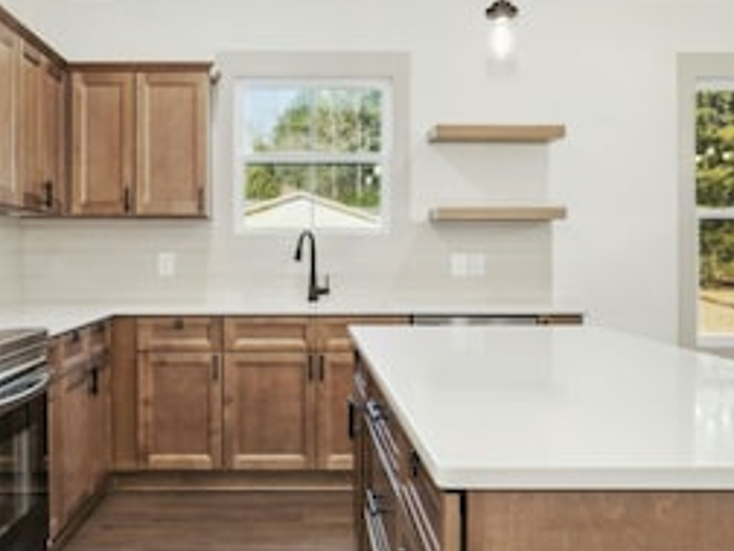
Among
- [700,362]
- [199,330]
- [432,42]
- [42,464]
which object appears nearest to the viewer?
[700,362]

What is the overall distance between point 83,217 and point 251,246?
96cm

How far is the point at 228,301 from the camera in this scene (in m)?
4.89

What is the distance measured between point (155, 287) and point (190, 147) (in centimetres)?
85

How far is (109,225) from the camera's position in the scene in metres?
4.90

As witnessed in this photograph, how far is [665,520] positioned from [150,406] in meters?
3.40

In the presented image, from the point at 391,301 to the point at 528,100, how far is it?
4.50 ft

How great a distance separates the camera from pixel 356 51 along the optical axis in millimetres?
5068

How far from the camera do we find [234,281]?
5005 mm

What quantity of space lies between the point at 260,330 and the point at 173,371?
474 millimetres

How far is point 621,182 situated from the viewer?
17.3 ft

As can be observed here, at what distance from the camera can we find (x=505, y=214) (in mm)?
4929

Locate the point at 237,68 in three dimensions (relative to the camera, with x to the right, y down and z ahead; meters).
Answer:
(-0.75, -1.16, 4.98)

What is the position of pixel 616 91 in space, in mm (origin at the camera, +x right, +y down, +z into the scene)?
(1358, -1026, 5245)

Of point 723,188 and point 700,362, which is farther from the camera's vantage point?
point 723,188

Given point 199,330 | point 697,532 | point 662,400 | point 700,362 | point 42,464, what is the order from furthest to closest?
point 199,330
point 42,464
point 700,362
point 662,400
point 697,532

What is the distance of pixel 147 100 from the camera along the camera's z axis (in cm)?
457

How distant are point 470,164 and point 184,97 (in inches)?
64.4

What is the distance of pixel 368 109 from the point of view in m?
5.18

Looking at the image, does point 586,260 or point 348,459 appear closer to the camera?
point 348,459

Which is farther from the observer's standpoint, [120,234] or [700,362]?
[120,234]

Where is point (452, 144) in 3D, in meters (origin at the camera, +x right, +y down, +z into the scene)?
(0.45, -0.73, 5.12)

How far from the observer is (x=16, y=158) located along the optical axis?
370 cm
